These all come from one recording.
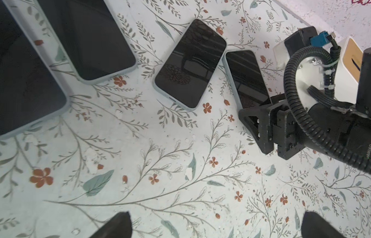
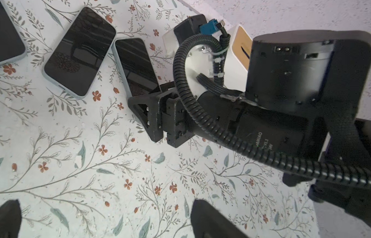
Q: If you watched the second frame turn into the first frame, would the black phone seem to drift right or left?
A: right
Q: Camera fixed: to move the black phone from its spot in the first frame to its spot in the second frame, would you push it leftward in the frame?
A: yes
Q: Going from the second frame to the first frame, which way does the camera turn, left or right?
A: left
